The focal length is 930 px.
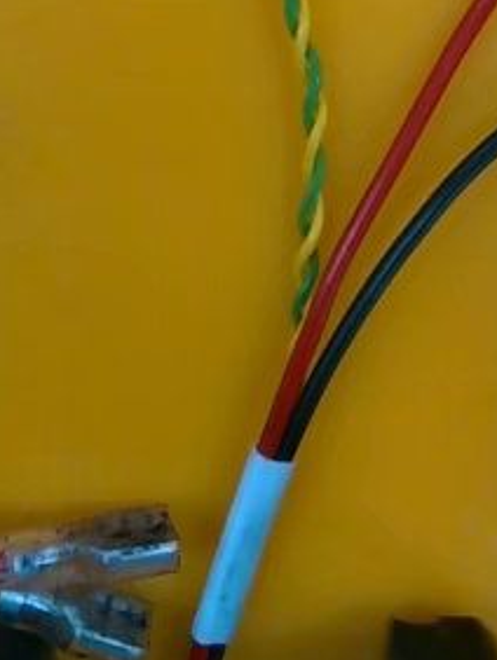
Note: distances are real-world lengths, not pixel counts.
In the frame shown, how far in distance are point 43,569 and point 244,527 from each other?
0.067ft

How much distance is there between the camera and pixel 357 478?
10.2cm

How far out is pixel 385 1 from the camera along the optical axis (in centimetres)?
8.2

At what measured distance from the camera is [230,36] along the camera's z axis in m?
0.08

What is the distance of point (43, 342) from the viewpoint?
0.09m

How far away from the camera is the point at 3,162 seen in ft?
0.28

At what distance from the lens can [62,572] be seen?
0.10m

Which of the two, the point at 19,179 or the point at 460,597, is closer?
the point at 19,179

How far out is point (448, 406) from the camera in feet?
0.32

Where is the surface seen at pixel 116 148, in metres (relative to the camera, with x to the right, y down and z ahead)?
(-0.013, -0.017, 0.086)

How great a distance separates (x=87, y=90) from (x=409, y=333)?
0.04 meters

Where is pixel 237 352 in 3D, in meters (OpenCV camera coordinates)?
(-0.001, 0.002, 0.095)

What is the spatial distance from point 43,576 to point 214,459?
0.02 meters

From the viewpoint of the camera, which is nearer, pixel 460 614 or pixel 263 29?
pixel 263 29

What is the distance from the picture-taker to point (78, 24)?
0.08 meters

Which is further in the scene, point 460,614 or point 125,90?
point 460,614

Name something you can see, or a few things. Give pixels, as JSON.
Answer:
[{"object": "white band", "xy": [237, 551]}]
